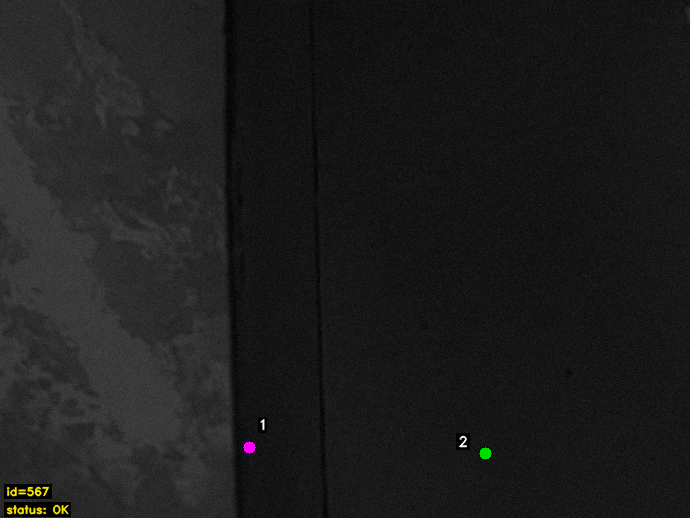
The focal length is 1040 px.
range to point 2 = 0.101 m.
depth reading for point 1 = 0.094 m.
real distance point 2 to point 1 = 0.023 m.
